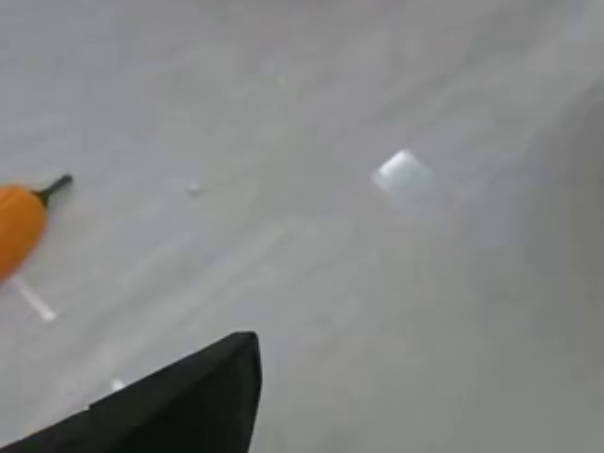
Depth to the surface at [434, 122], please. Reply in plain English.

Judging by eye, the surface at [434, 122] is 236 mm from the camera.

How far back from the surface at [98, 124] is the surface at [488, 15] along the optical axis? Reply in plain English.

The surface at [488, 15] is more remote from the camera than the surface at [98, 124] by 60 mm.

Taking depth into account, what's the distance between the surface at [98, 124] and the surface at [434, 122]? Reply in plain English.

The estimated distance from the surface at [434, 122] to the surface at [98, 124] is 120 mm.

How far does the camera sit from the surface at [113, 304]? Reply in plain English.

From where the picture was taken, the surface at [113, 304] is about 185 mm away.

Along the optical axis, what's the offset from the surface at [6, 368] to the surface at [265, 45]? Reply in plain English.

The depth of the surface at [265, 45] exceeds that of the surface at [6, 368] by 57 mm.

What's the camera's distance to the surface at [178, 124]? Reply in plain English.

Seen from the camera, the surface at [178, 124] lies at a depth of 211 mm.

